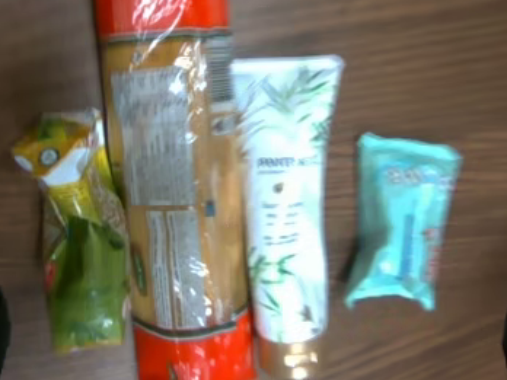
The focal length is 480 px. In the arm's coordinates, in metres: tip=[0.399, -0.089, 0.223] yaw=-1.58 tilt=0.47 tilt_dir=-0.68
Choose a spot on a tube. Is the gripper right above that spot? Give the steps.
Tube: pixel (284, 85)
Where the gripper would land: (148, 170)
Gap right in the image ≈ 0.090 m
Gap up in the image ≈ 0.052 m
Image right, in the arm's axes = (cos(yaw), sin(yaw)) = (cos(-1.58), sin(-1.58)) = (-0.009, -1.000)
Image up, in the arm's axes = (-sin(yaw), cos(yaw)) = (1.000, -0.009)
Move = gap right × image right + gap up × image up = 0.090 × (-0.009, -1.000) + 0.052 × (1.000, -0.009) = (0.051, -0.090) m
New position = tip + move = (0.399, -0.089) + (0.051, -0.090) = (0.450, -0.179) m
Length of the move = √(0.051² + (-0.090)²) = 0.103 m
Lined up (within 0.02 m)? 0.103 ≥ 0.02, so no
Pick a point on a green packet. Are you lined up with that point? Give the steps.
Green packet: pixel (408, 169)
Where the gripper would land: (148, 170)
Gap right in the image ≈ 0.189 m
Gap up in the image ≈ -0.007 m
Image right, in the arm's axes = (cos(yaw), sin(yaw)) = (cos(-1.58), sin(-1.58)) = (-0.009, -1.000)
Image up, in the arm's axes = (-sin(yaw), cos(yaw)) = (1.000, -0.009)
Move = gap right × image right + gap up × image up = 0.189 × (-0.009, -1.000) + (-0.007) × (1.000, -0.009) = (-0.009, -0.189) m
New position = tip + move = (0.399, -0.089) + (-0.009, -0.189) = (0.390, -0.278) m
Length of the move = √((-0.009)² + (-0.189)²) = 0.189 m
Lined up (within 0.02 m)? 0.189 ≥ 0.02, so no
